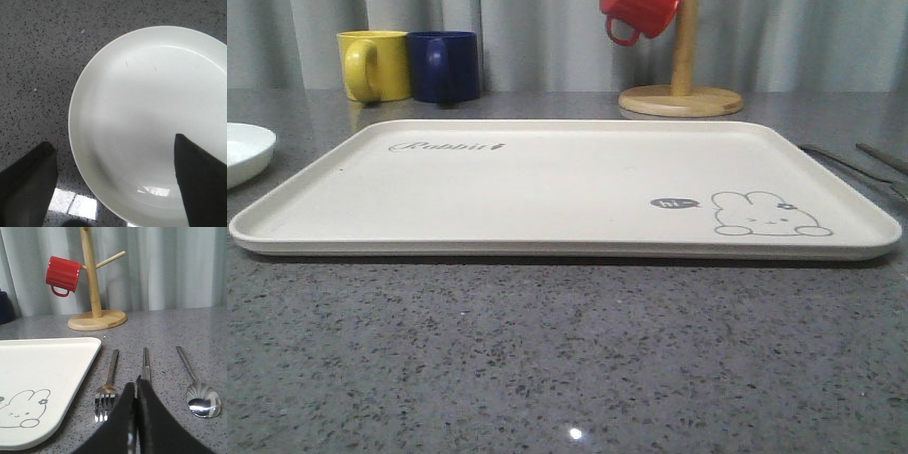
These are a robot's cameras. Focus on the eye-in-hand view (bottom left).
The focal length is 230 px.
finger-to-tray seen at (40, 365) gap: 31 cm.
